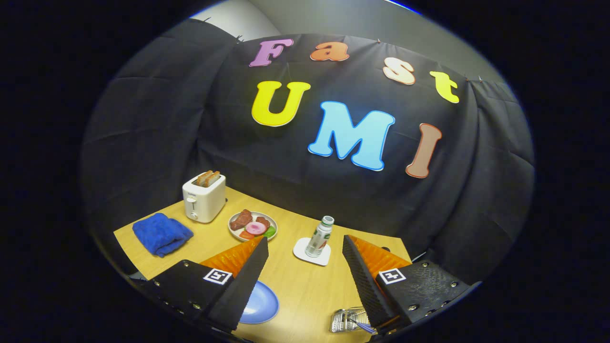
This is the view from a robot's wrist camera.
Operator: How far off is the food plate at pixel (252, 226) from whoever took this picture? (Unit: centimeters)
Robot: Roughly 56.3 cm.
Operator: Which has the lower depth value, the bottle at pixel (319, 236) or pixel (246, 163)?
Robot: The bottle at pixel (319, 236).
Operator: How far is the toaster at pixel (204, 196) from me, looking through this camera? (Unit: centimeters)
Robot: Roughly 46.2 cm.
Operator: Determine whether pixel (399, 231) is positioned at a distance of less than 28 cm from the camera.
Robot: No.
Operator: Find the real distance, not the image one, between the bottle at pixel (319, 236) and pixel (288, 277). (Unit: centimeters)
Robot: Roughly 18.3 cm.
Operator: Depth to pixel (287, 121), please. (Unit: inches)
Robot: Roughly 26.3 in.
